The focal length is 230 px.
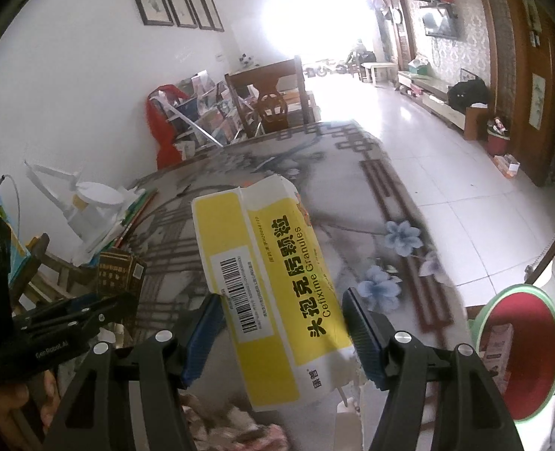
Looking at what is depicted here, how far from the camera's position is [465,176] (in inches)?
52.19

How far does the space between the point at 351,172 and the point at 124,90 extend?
3.634 ft

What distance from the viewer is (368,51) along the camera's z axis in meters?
3.51

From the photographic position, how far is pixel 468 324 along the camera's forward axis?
0.591ft

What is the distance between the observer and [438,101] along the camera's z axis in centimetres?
190.2

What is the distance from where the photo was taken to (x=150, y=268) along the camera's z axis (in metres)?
0.40

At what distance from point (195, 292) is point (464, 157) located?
2.25 metres

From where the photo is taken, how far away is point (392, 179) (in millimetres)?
381

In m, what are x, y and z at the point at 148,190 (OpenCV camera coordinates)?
(-0.415, -0.115, 0.650)

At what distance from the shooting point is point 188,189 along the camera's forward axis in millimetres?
580

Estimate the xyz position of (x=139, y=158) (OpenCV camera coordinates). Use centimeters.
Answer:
(-65.5, -32.4, 92.2)

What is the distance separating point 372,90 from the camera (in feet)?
10.86

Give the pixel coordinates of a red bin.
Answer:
(519, 353)

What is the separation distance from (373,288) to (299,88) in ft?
3.53

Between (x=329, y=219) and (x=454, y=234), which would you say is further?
(x=454, y=234)

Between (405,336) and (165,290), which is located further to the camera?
(165,290)

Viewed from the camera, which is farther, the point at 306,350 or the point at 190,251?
the point at 190,251

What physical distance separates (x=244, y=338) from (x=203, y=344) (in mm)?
22
